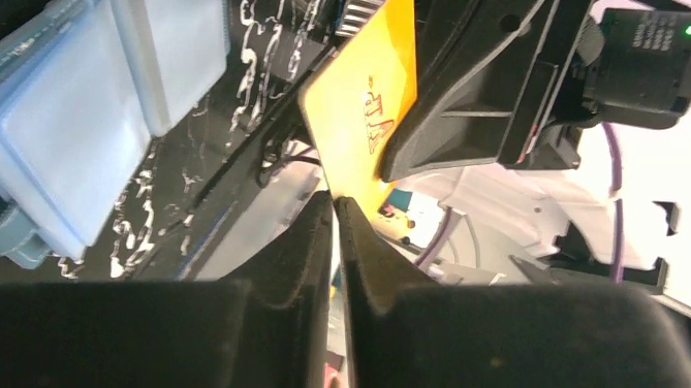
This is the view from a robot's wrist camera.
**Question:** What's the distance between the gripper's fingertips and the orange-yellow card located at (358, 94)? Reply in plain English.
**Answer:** Distance from the fingertips to the orange-yellow card located at (358, 94): 3.8 cm.

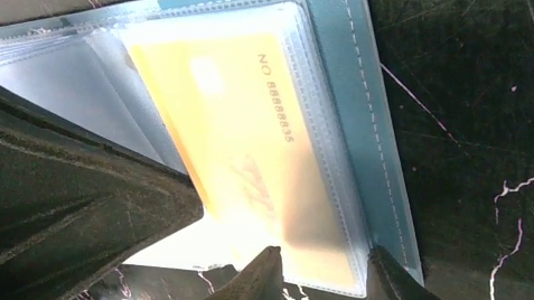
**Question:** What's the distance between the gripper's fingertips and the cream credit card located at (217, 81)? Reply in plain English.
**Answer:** Distance from the fingertips to the cream credit card located at (217, 81): 6.0 cm.

